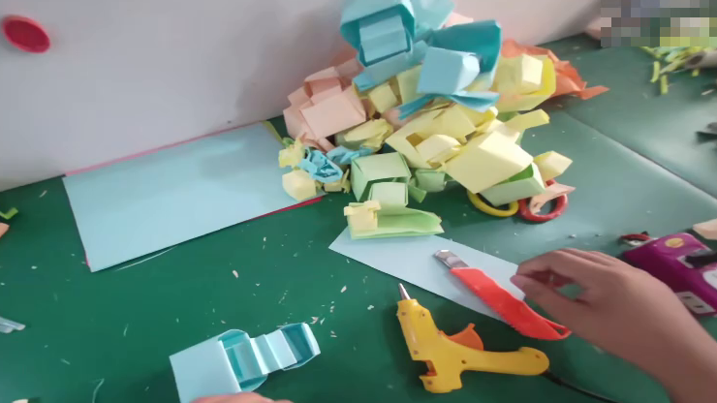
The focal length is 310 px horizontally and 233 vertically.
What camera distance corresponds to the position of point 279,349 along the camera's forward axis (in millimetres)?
230

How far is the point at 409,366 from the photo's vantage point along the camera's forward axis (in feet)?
0.87

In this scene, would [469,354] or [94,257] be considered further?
[94,257]

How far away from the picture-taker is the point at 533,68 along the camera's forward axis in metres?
0.43

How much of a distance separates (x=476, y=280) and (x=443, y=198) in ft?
0.49

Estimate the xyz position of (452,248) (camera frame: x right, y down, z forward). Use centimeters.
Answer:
(10.4, 7.3, 36.8)

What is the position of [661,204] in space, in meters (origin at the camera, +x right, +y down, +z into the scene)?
(0.369, 0.013, 0.465)

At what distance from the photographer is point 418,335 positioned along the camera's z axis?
27.6 cm

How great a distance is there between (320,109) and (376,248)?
0.719ft

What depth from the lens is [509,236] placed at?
0.39 m

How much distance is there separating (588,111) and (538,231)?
0.32 m

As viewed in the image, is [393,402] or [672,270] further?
[672,270]

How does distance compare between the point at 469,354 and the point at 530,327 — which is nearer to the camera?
the point at 469,354

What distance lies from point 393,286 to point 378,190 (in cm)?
14.4

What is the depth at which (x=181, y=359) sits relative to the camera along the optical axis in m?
0.20

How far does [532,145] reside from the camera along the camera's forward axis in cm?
51.2

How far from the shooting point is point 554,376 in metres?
0.27

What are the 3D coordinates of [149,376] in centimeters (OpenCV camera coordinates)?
(-19.1, 21.2, 22.5)

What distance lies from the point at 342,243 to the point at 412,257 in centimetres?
8.1

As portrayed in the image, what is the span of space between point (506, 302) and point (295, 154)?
1.065 feet

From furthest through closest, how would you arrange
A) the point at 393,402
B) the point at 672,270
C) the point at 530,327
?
the point at 672,270, the point at 530,327, the point at 393,402

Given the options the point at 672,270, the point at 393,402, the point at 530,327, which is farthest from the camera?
the point at 672,270

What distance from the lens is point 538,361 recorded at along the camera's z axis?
270 millimetres
